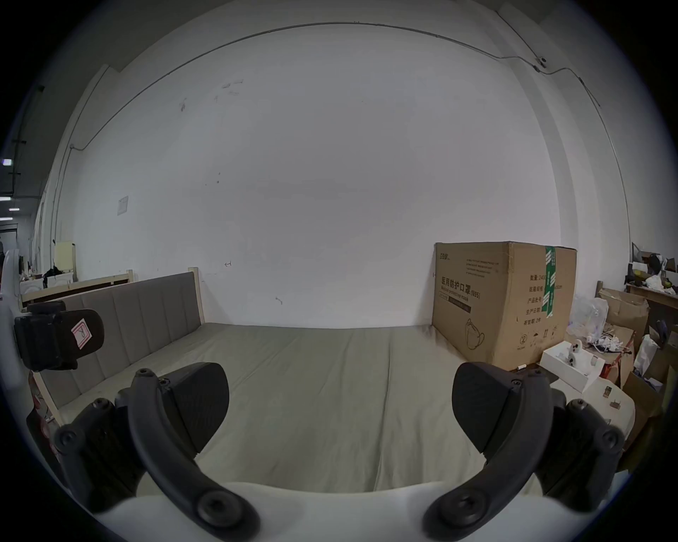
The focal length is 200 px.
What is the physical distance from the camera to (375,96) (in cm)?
97.2

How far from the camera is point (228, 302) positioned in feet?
3.806

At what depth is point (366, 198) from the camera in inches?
42.00

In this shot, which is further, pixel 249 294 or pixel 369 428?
pixel 249 294

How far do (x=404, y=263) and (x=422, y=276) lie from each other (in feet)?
0.451

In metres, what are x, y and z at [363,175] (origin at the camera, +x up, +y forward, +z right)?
(0.545, 1.052, 0.138)

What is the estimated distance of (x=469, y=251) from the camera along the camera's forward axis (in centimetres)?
73.6

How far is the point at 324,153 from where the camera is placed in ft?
3.420

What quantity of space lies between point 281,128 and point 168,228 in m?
1.081

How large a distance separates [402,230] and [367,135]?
2.018 ft

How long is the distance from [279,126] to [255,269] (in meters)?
0.921

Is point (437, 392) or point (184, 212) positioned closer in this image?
point (437, 392)

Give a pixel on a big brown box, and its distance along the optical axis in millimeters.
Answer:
[502,304], 519 millimeters

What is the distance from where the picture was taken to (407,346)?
865mm

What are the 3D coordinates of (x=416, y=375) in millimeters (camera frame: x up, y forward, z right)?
(-376, 625, 278)

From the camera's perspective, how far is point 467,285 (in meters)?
0.753

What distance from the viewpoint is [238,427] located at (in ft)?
1.251

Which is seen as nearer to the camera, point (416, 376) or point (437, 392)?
point (437, 392)
